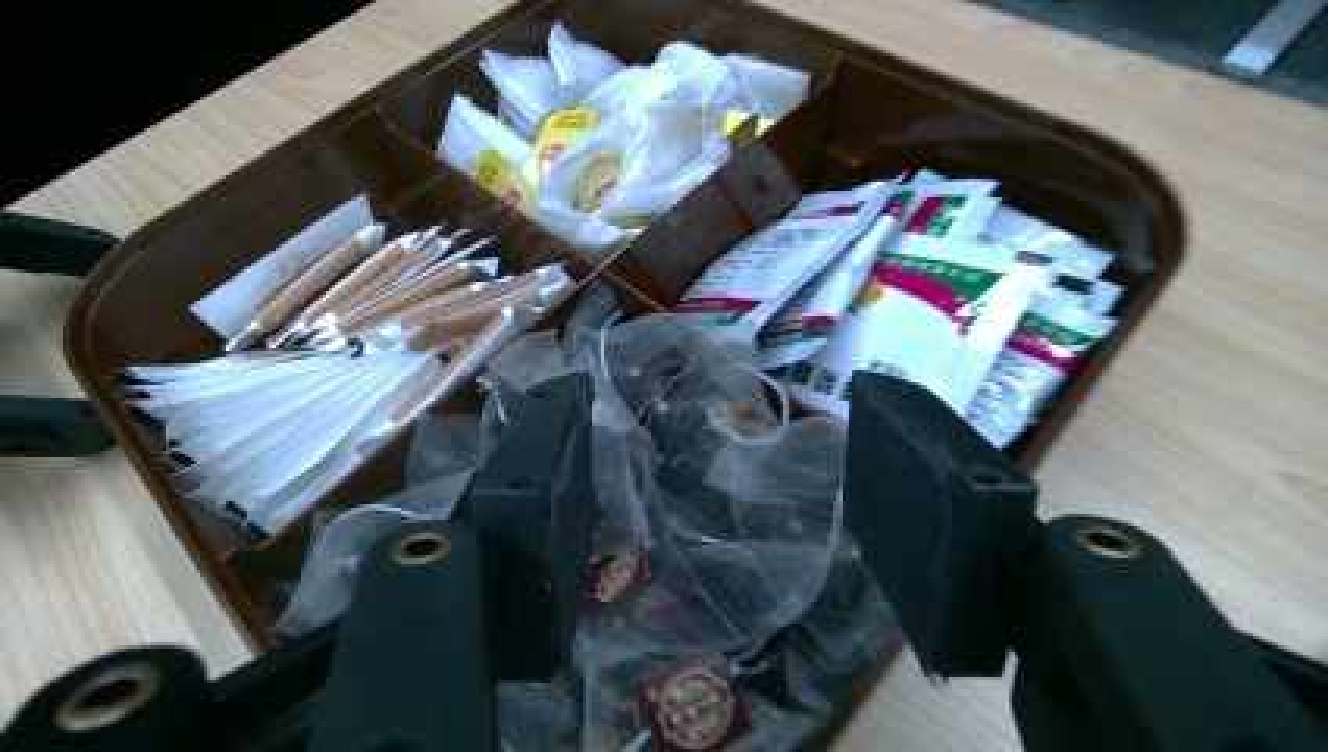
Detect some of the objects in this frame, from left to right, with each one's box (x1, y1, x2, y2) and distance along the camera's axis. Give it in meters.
- brown divided tray: [66, 0, 1184, 652], 0.250 m
- white tea bag: [438, 94, 532, 175], 0.260 m
- white tea bag: [479, 50, 583, 141], 0.271 m
- white tea bag: [548, 22, 626, 100], 0.281 m
- white tea bag: [592, 107, 730, 226], 0.239 m
- white paper stick packet: [673, 182, 893, 342], 0.216 m
- white tea bag: [720, 53, 811, 119], 0.264 m

